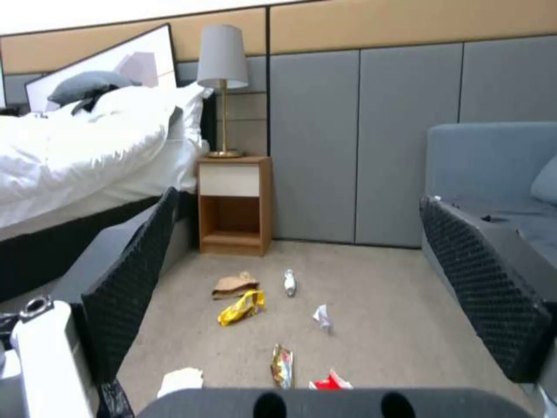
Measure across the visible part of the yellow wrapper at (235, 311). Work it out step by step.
Real span ≈ 19.1 cm
Opposite edges: (218, 322), (264, 294)
Span in the image = sqrt((264 - 218)^2 + (322 - 294)^2) = 54 px
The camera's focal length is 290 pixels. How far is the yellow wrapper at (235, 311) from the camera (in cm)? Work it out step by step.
Distance = focal length * real span / span in the image = 290 * 19.1 / 54 = 102.6 cm
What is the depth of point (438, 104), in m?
1.610
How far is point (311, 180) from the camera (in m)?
1.807
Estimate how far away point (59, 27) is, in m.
2.011
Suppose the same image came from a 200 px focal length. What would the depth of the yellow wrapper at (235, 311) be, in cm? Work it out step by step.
Distance = focal length * real span / span in the image = 200 * 19.1 / 54 = 70.7 cm
